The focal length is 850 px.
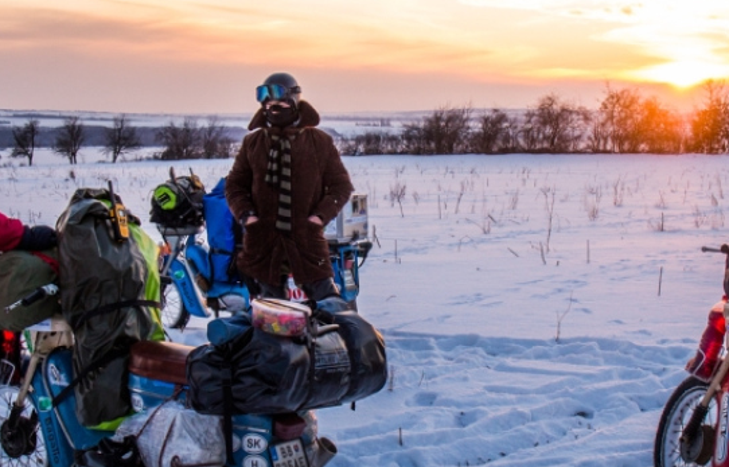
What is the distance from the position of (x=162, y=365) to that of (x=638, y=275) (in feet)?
22.2

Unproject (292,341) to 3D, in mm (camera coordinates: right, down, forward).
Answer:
(-284, 424, 3374)

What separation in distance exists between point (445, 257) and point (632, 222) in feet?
13.8

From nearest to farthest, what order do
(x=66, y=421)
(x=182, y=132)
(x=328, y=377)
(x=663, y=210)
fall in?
(x=328, y=377) < (x=66, y=421) < (x=663, y=210) < (x=182, y=132)

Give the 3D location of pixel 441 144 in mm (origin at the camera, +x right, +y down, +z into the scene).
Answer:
(3280, -3772, 36069)

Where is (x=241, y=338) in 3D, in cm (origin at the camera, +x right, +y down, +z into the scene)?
(-49, 42, 342)

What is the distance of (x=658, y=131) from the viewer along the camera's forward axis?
37.2 m

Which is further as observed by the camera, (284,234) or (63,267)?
(284,234)

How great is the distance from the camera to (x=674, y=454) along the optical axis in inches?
169

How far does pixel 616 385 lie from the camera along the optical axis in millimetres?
5816

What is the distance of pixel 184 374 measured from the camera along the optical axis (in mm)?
3695

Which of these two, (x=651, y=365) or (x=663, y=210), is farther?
(x=663, y=210)

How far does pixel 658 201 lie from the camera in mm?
16487

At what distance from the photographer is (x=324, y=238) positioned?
6242 mm

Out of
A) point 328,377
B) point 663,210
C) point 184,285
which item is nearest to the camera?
point 328,377

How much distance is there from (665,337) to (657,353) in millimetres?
478

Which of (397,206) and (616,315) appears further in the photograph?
(397,206)

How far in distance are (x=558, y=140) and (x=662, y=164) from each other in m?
9.77

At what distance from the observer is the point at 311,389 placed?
11.1ft

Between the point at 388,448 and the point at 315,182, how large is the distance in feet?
6.74

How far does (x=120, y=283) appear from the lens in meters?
3.86

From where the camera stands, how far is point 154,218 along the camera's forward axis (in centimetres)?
706

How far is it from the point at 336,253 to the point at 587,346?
6.99 ft
